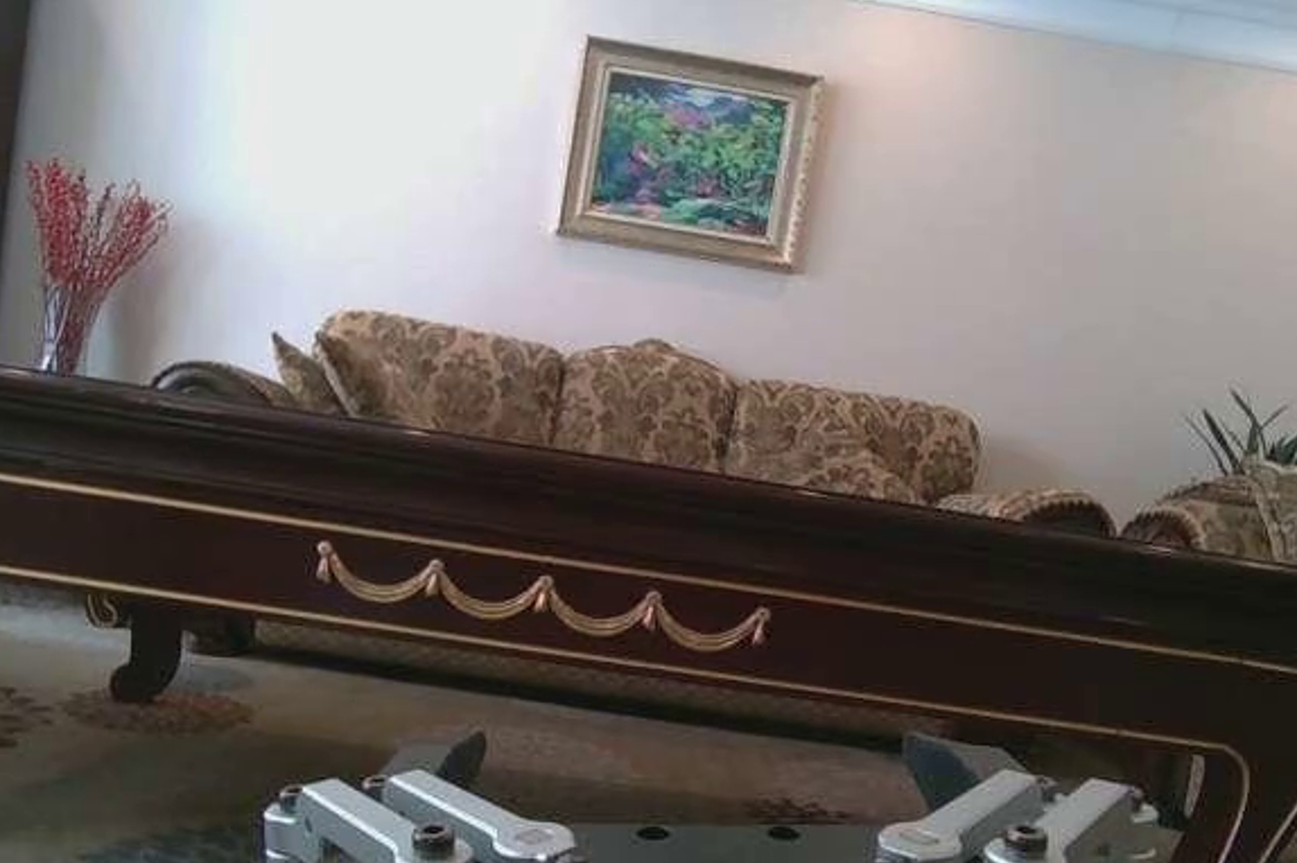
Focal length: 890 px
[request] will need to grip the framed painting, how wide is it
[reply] I'd put it at 80 cm.
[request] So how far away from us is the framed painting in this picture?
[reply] Approximately 291 cm.
